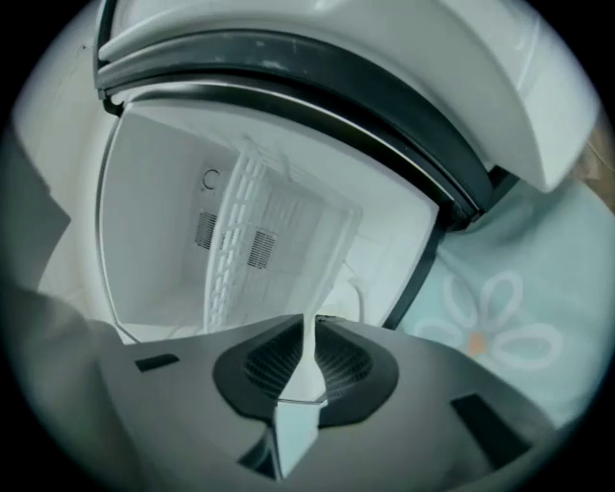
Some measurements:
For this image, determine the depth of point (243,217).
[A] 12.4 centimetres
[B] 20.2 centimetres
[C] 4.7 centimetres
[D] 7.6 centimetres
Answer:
[B]
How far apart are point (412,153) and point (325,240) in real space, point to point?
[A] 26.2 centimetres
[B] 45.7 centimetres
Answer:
[A]
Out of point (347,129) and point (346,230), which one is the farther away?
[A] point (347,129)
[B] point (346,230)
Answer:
[B]
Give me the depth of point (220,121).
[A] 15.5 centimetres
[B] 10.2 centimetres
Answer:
[B]
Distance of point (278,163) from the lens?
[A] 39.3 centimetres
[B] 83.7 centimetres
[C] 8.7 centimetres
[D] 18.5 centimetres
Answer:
[D]
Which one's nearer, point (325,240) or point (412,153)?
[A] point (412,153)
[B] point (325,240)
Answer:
[A]
